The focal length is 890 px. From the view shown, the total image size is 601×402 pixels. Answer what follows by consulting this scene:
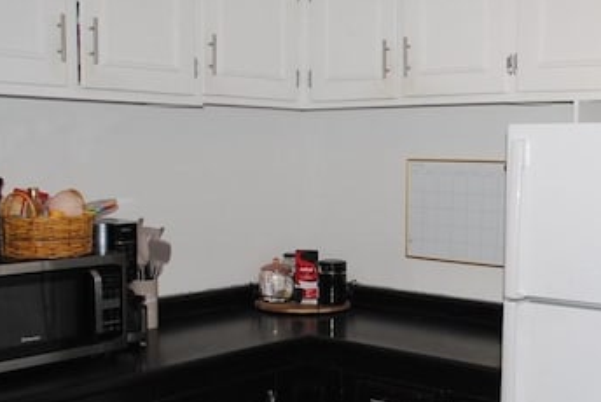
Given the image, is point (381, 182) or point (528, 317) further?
point (381, 182)

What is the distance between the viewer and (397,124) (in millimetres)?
3643

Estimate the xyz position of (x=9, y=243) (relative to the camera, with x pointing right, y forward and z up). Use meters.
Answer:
(-0.86, 2.73, -0.13)

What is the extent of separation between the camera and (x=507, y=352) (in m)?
2.47

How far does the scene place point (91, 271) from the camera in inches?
111

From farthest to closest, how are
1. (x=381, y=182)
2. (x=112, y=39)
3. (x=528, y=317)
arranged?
(x=381, y=182) → (x=112, y=39) → (x=528, y=317)

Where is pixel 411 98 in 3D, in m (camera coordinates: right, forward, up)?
(0.41, 3.24, 0.37)

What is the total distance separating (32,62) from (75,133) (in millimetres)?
479

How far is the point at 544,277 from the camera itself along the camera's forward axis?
2.40m

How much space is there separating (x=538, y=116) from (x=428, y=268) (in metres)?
0.76

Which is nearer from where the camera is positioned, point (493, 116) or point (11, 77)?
point (11, 77)

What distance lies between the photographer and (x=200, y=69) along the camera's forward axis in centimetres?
321

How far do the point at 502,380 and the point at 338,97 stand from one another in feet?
4.55

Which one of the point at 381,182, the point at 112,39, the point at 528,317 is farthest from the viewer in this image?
the point at 381,182

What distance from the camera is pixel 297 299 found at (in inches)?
143

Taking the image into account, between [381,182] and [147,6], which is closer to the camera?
[147,6]

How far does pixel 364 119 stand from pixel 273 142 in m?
0.41

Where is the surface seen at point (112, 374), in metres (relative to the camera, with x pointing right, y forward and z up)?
(-0.56, 2.68, -0.52)

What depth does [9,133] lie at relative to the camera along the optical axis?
120 inches

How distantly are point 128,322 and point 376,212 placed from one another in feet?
4.02

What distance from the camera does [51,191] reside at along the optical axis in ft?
10.3

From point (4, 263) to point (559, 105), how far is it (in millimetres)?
1922

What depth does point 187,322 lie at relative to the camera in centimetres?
342
